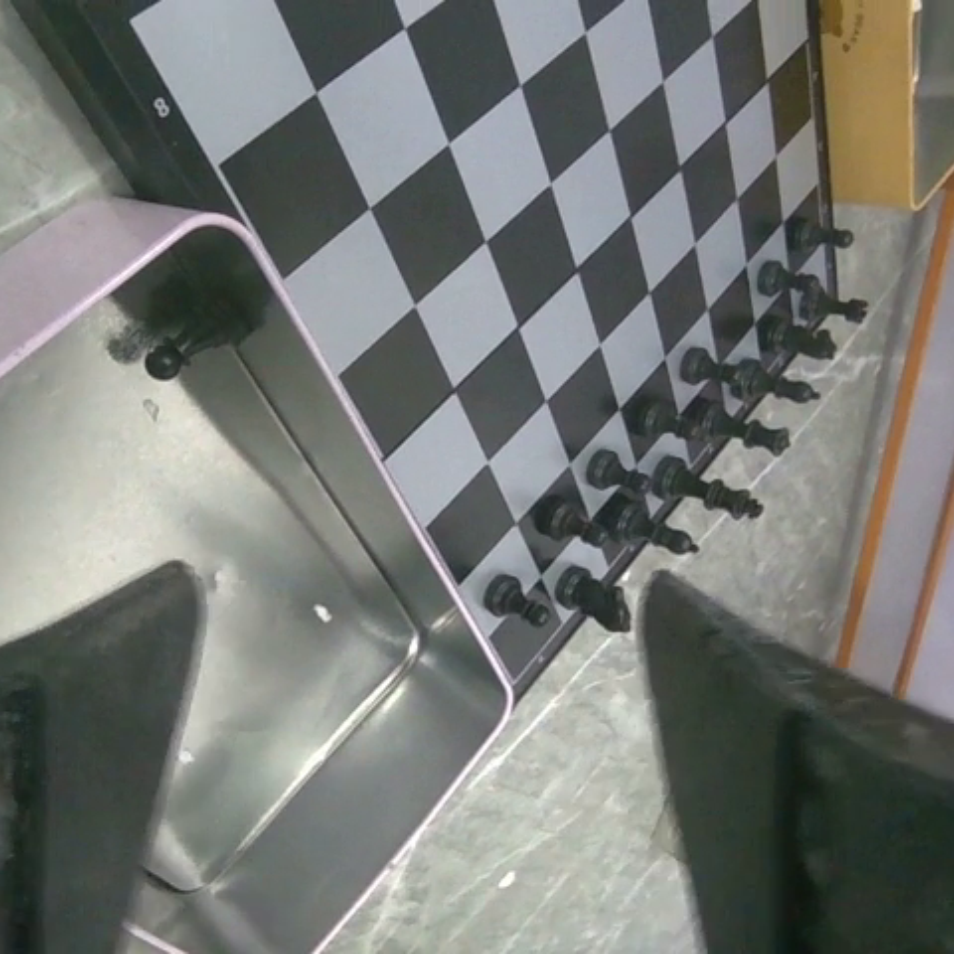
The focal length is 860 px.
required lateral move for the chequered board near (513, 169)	right
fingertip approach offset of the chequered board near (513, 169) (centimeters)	15.2
